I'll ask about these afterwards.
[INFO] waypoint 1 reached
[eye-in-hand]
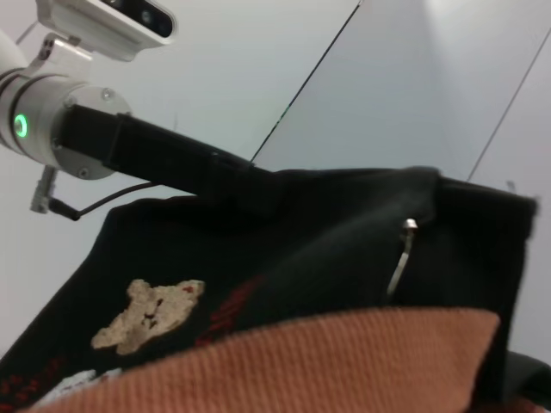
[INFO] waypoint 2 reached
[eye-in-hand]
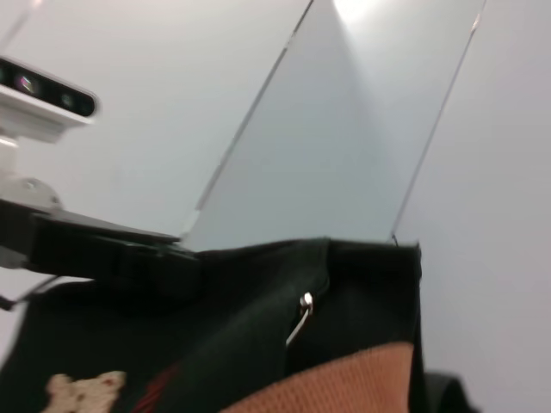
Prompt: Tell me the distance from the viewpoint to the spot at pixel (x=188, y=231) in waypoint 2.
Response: 99.9 centimeters

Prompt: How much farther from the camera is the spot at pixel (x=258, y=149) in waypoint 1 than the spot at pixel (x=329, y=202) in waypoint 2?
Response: 16.5 centimeters

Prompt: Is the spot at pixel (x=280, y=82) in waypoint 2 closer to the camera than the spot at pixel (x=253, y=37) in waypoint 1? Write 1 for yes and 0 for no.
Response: 0

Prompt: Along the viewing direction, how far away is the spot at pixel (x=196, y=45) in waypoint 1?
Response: 87.2 centimeters

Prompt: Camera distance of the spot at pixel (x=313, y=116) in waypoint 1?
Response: 99.5 centimeters

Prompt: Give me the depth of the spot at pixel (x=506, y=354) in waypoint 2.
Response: 55.8 centimeters

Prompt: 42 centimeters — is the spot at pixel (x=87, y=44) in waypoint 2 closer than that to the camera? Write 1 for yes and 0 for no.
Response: 0

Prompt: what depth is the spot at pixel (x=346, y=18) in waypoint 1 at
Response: 108.8 centimeters

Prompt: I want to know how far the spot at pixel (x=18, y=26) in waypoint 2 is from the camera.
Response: 74.2 centimeters

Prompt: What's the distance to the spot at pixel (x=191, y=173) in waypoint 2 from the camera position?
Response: 99.1 centimeters

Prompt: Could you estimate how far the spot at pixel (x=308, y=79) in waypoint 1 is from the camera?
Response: 105.2 centimeters

